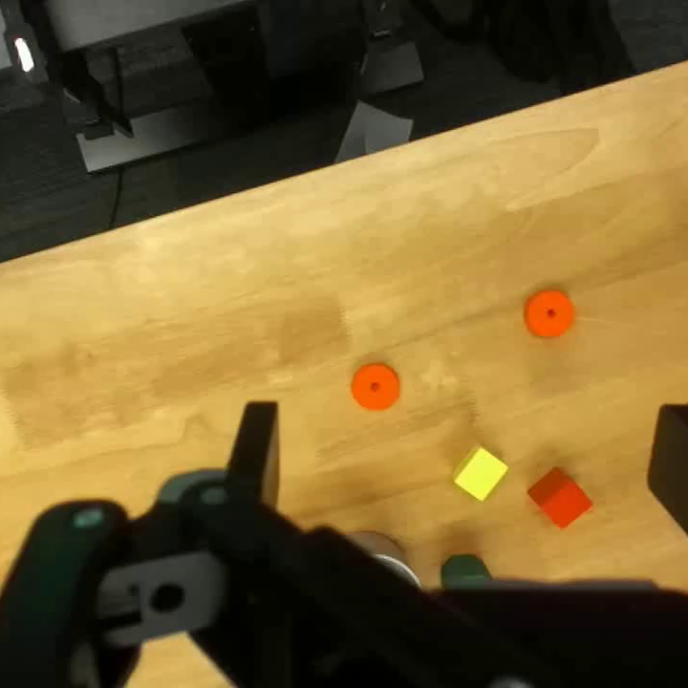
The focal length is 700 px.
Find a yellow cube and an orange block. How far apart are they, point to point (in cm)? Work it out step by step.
Yellow cube: at (481, 471), depth: about 54.0 cm
Orange block: at (557, 493), depth: about 54.1 cm
Gap across the image: about 6.2 cm
Depth gap = 54.1 - 54.0 = 0.1 cm
Total distance = sqrt(gap across the image^2 + depth gap^2) = sqrt(6.2^2 + 0.1^2) = 6.2 cm
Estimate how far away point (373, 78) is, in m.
1.217
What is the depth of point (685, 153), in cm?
53.9
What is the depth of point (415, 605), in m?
0.083
